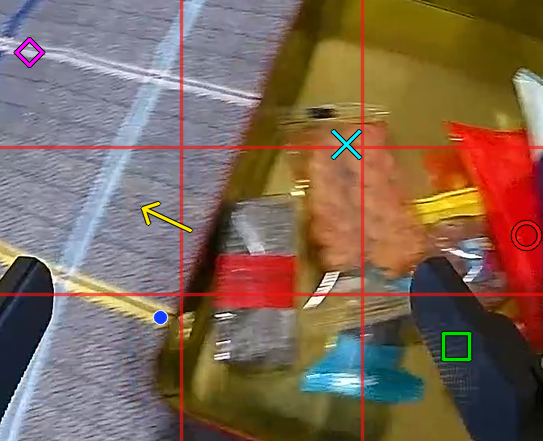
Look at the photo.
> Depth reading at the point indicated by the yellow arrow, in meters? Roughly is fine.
0.21
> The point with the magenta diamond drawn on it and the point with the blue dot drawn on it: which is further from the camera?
point with the magenta diamond drawn on it
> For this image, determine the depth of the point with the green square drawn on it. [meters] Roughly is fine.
0.09
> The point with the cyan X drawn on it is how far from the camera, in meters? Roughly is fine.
0.20
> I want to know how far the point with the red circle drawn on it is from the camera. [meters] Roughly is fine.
0.18
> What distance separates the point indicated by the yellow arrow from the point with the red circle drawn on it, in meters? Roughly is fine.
0.16
